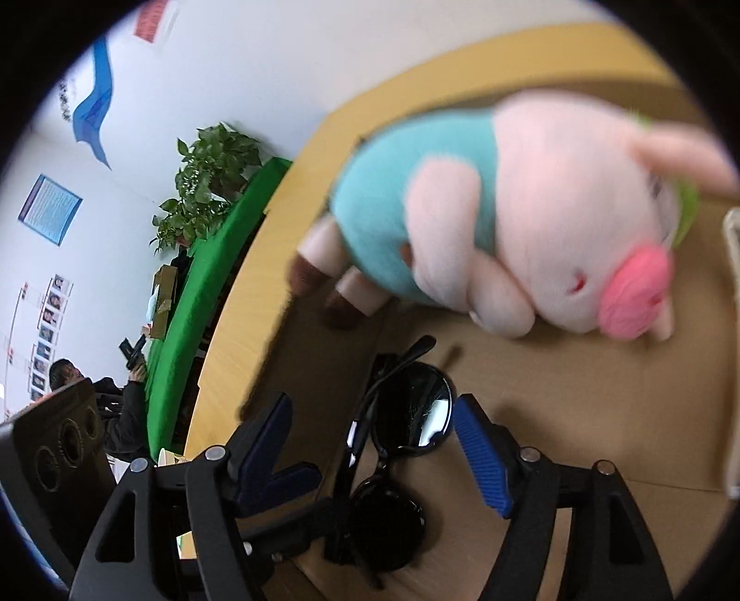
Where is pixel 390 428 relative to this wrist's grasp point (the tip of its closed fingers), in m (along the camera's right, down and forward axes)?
(0.009, 0.026, 0.026)

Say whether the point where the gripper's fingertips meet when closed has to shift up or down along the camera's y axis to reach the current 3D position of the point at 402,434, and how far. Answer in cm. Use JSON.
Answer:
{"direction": "down", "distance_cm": 2.9}

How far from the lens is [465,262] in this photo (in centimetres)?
9.4

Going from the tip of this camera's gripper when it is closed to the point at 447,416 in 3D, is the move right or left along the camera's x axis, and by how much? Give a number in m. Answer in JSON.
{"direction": "right", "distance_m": 0.040}

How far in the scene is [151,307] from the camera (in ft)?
3.29

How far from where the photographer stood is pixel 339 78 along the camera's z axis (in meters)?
0.54

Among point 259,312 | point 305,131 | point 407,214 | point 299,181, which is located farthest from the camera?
point 305,131

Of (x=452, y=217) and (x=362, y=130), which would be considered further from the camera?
(x=362, y=130)

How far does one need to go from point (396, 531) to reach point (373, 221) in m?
0.16

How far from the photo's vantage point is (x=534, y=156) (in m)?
0.07

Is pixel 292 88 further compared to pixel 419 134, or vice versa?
pixel 292 88

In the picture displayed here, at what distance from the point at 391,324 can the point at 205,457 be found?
0.489ft

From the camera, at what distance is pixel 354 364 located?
7.51 inches

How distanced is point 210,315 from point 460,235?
36.88 inches

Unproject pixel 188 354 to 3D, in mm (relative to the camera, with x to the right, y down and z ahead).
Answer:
(-596, 112, 776)

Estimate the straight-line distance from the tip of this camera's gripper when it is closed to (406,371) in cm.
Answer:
4.1

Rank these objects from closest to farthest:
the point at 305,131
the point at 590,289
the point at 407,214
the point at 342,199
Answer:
the point at 590,289 < the point at 407,214 < the point at 342,199 < the point at 305,131

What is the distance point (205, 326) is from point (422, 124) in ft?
3.03

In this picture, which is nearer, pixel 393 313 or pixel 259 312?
pixel 393 313

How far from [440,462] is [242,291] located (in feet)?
1.40

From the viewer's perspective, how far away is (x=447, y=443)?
0.14m

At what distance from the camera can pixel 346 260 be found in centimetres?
14.2

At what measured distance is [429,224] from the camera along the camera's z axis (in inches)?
3.57

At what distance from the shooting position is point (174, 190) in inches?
52.48

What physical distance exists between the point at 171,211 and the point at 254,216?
14.31 inches

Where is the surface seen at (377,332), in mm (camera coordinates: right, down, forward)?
(3, 9, 201)

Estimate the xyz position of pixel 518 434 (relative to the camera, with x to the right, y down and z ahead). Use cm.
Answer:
(7.1, 5.6, 11.7)
